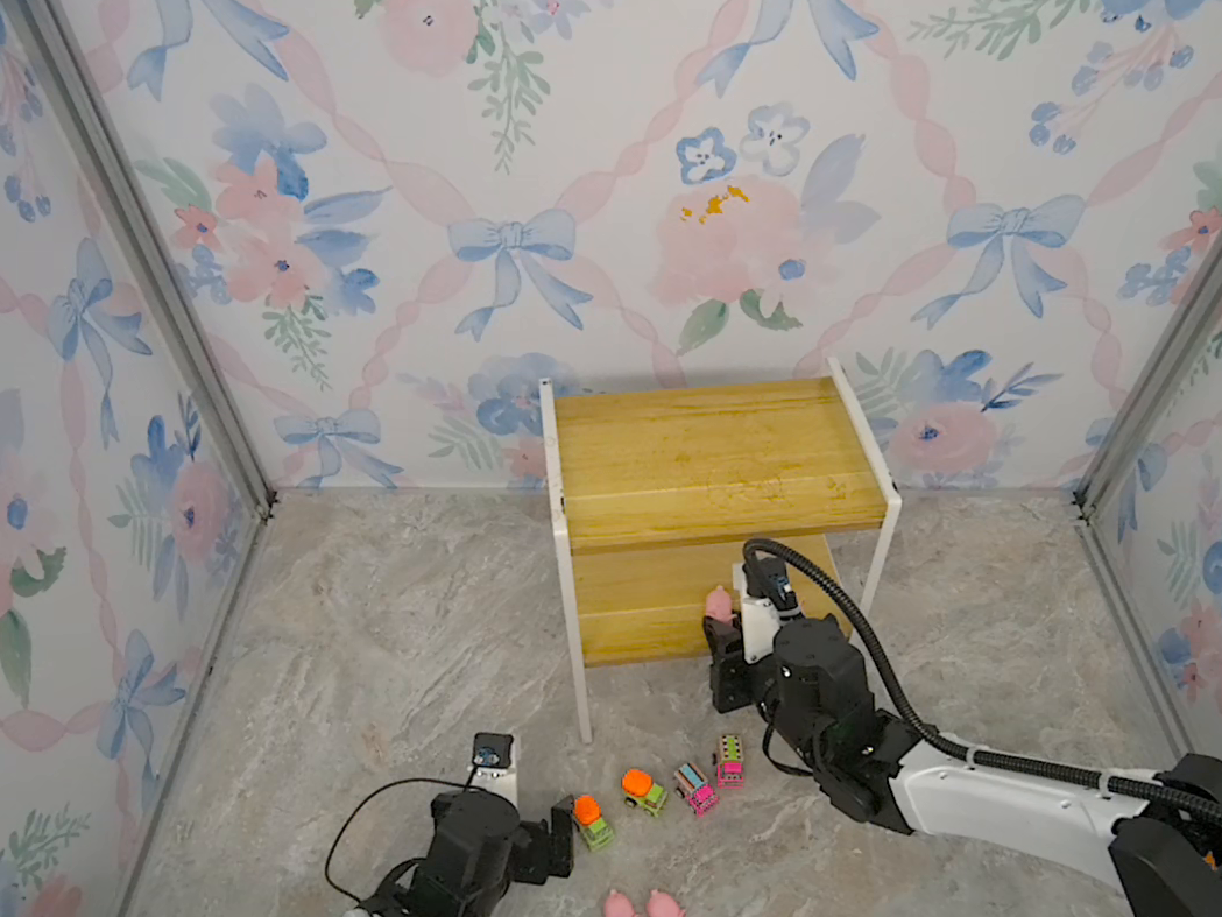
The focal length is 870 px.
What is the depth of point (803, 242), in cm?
97.6
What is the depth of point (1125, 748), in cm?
98.0
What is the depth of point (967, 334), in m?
1.062
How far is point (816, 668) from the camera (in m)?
0.663
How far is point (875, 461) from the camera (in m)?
0.757
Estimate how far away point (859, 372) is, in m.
1.106
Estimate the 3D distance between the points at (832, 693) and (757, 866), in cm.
31.7
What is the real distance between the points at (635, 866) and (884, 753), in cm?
34.3
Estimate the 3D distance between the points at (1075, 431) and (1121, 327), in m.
0.172
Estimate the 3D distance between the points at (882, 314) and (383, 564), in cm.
70.3
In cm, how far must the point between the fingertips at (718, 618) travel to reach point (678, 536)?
16.9
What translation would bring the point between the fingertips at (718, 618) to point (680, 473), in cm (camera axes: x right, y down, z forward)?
-4.4, -13.4, -9.9
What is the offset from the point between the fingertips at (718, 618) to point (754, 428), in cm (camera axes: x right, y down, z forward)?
2.8, -18.2, -6.0
